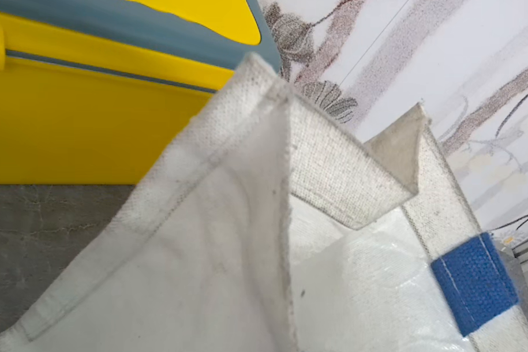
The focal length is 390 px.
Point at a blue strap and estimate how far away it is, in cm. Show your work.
Pixel: (478, 289)
Opposite edges: (456, 247), (491, 318)
Apparent span = √((491 − 456)² + (318 − 247)²) = 79 px
Actual span ≈ 3.9 cm
Distance from the camera = focal length × actual span ÷ apparent span = 390 × 3.9 ÷ 79 = 19.3 cm
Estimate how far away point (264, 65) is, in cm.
10.7
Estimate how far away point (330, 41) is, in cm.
46.6
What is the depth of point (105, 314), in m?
0.159
